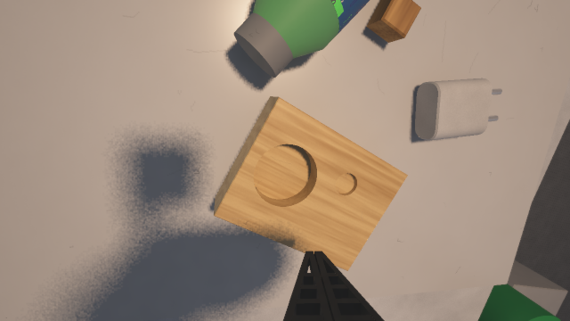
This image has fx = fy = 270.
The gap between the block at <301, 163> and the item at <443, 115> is 3 centimeters.
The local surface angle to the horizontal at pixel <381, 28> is 90 degrees.
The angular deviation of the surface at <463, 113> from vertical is 90 degrees.
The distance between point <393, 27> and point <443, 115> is 7 centimeters.
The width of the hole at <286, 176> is 4 centimeters.
